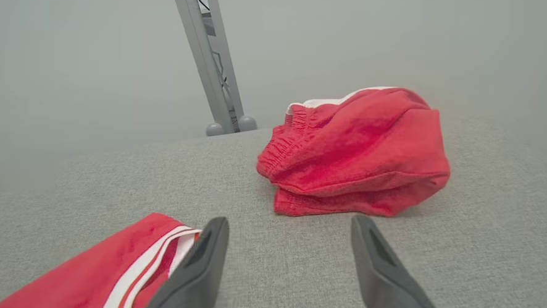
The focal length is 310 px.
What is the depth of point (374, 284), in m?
0.084
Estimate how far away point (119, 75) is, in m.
0.581
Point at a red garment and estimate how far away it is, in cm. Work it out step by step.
Pixel: (353, 156)
Edge pixels: (262, 175), (441, 139)
Apparent size = √((441 - 262)² + (175 - 139)²) = 183 px
Physical size ≈ 13.1 cm
Depth = focal length × physical size / apparent size = 310 × 13.1 / 183 = 22.2 cm
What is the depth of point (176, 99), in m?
0.622
